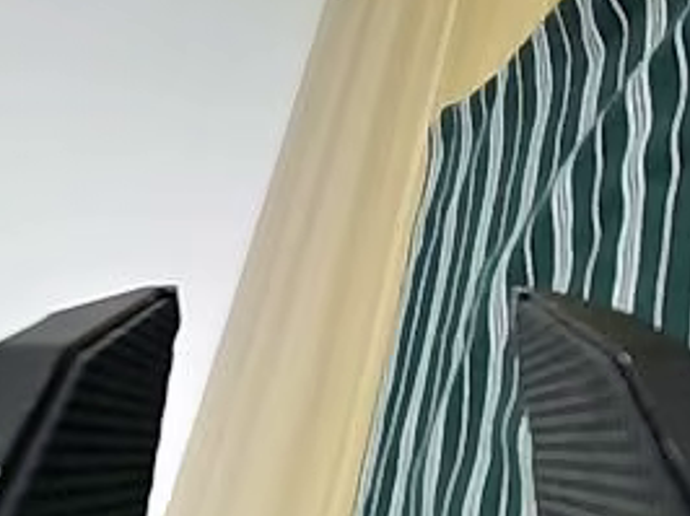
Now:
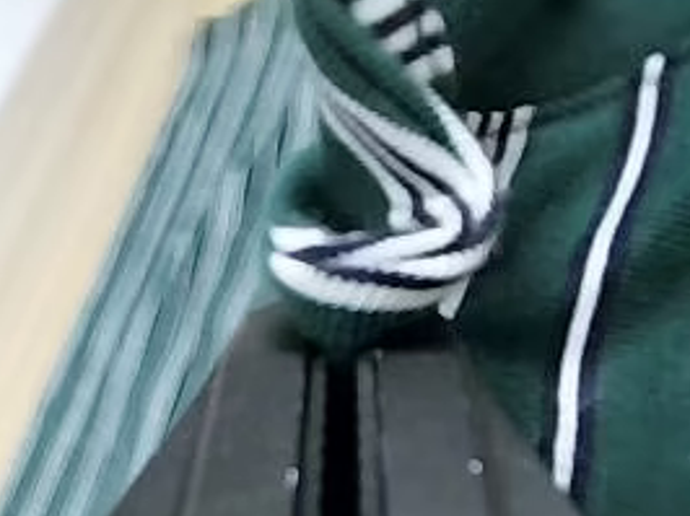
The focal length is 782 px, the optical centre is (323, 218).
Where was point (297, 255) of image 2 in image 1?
moved
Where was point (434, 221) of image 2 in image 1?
moved
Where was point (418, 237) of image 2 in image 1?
moved
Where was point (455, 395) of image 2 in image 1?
on the gripper
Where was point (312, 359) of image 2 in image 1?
on the gripper
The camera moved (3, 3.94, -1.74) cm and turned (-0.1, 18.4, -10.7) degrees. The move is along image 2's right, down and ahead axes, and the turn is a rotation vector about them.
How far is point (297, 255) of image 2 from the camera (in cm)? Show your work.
Match in image 1: it moved, so can't triangulate
Depth: about 7.5 cm
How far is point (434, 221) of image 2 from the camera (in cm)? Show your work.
Match in image 1: it moved, so can't triangulate
Depth: about 7.8 cm
